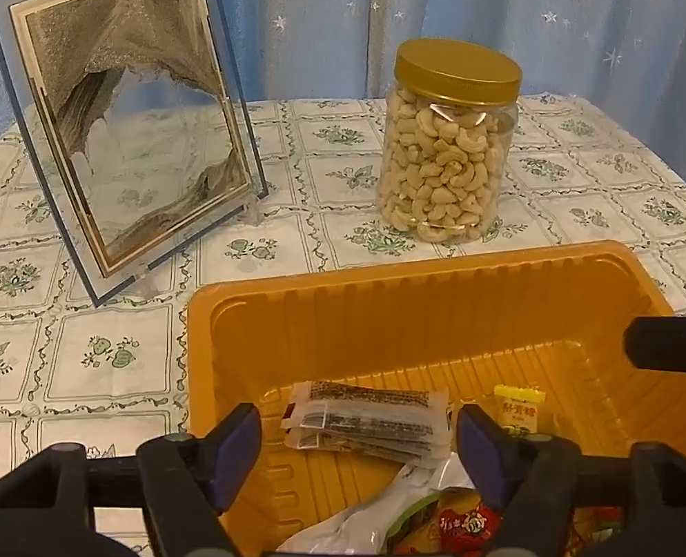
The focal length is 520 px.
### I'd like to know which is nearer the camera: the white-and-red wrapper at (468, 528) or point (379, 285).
The white-and-red wrapper at (468, 528) is closer.

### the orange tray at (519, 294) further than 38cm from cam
Nope.

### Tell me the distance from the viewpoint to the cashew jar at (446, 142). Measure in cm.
The cashew jar at (446, 142) sits about 34.3cm away.

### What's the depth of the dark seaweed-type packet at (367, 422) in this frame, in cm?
Its depth is about 25.4cm.

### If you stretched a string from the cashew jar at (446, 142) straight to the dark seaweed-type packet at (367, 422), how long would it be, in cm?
Best guess: 19.9cm.

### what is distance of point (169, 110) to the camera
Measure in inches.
13.0in.

